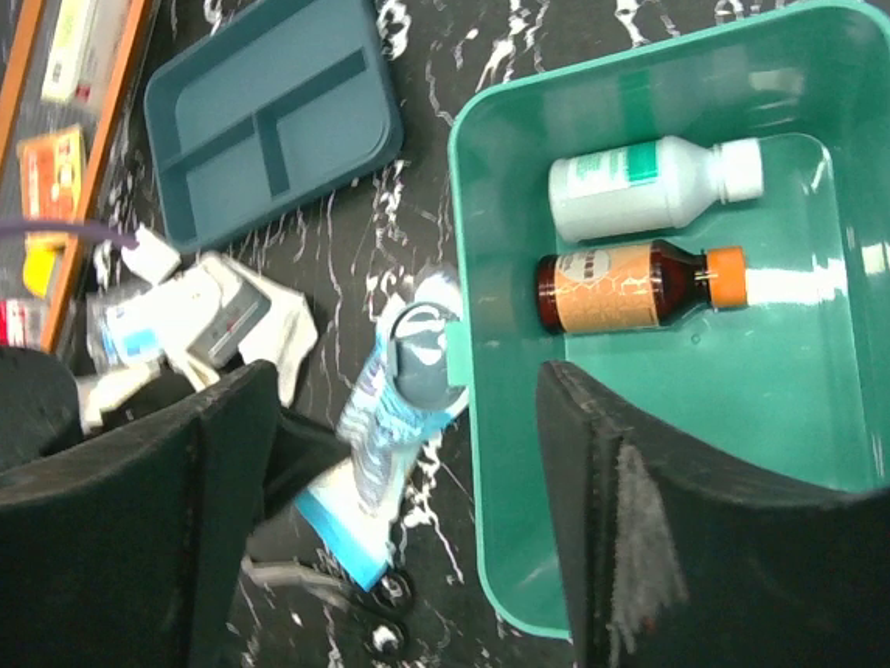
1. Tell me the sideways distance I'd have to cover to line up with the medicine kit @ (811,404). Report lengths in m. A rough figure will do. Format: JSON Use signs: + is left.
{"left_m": -0.19}
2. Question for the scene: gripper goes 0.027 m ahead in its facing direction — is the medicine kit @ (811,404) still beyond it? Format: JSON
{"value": true}
